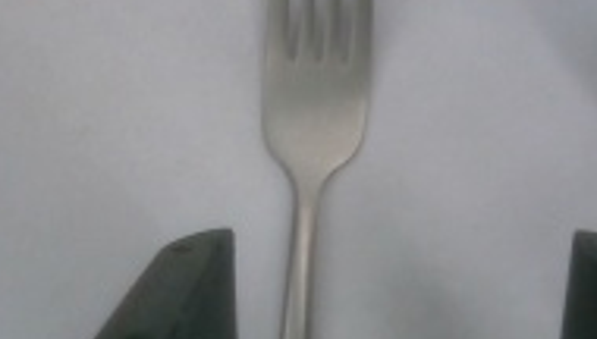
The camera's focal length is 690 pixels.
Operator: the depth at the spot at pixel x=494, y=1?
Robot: Around 6.3 inches.
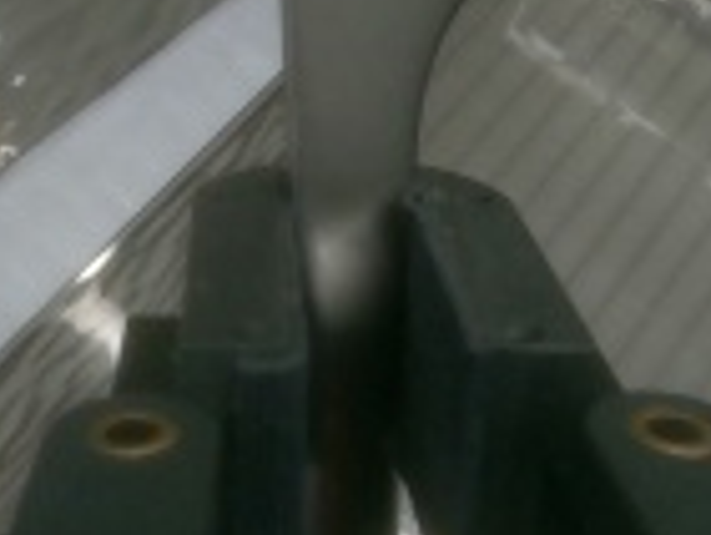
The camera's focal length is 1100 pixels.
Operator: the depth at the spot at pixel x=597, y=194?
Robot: Around 11.8 inches.
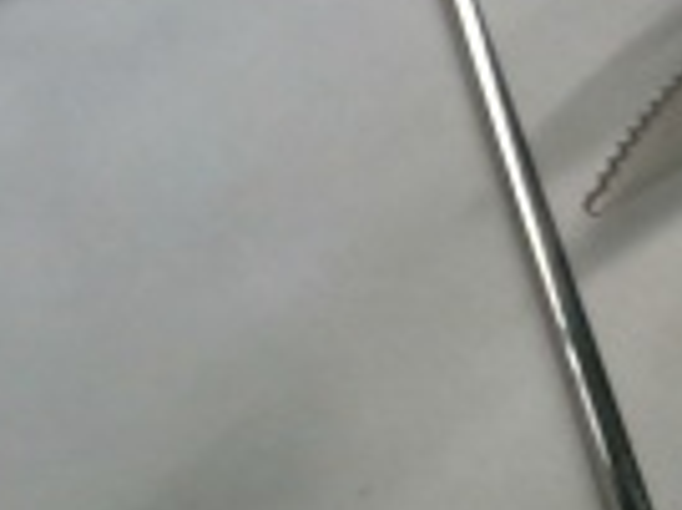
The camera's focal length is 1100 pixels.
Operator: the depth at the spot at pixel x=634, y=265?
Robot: Around 6.8 inches.
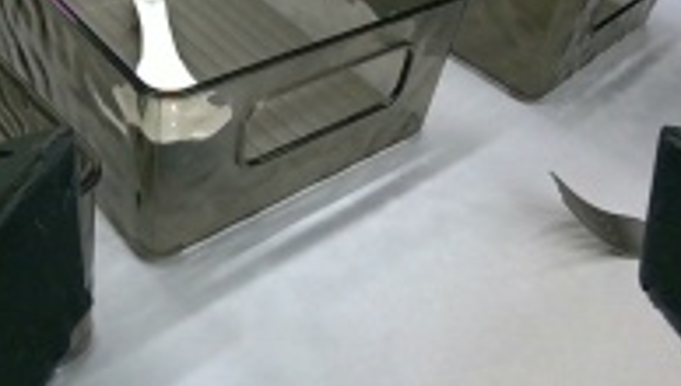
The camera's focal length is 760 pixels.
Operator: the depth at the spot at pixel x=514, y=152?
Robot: Around 14.1 inches.
